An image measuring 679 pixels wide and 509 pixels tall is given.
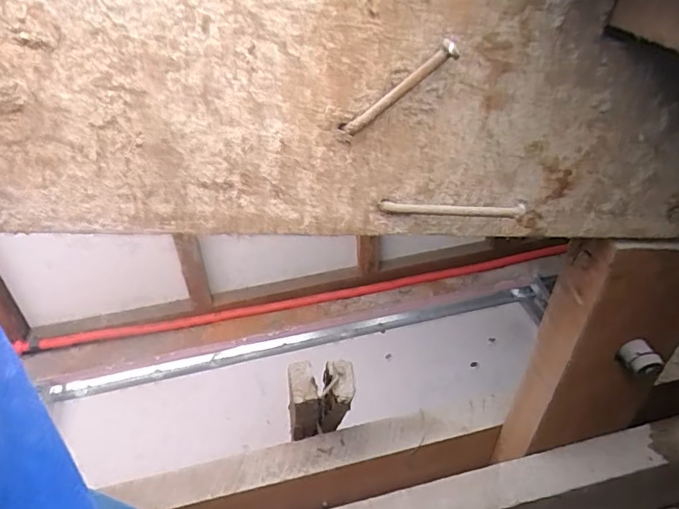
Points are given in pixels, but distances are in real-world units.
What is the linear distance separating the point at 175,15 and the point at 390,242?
121.7cm

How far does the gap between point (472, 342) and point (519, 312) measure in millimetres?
168

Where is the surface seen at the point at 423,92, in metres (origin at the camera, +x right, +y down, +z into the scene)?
(0.039, -0.076, 0.243)

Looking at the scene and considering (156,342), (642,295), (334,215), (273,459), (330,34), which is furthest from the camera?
(156,342)

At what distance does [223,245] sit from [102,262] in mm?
294

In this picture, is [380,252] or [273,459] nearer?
[273,459]

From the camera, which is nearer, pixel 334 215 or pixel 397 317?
pixel 334 215

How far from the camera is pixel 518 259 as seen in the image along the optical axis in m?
1.427

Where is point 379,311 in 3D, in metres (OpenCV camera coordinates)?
(0.104, 0.149, 1.352)

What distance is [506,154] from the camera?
28.1 centimetres

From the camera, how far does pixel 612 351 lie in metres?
0.439

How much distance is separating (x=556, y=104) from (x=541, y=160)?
0.109ft

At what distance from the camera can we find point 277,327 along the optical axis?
51.29 inches

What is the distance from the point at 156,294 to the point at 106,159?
3.672 feet

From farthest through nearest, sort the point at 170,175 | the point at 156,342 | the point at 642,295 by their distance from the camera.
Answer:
1. the point at 156,342
2. the point at 642,295
3. the point at 170,175

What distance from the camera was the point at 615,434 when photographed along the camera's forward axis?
53.9cm

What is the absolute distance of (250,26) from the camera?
209 millimetres

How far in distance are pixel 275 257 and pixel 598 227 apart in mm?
1040

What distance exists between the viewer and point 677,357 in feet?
2.029

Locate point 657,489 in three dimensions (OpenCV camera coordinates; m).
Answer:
(0.339, 0.251, 0.551)

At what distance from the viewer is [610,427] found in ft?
1.747

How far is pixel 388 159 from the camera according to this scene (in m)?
0.263

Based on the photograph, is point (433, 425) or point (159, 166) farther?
point (433, 425)
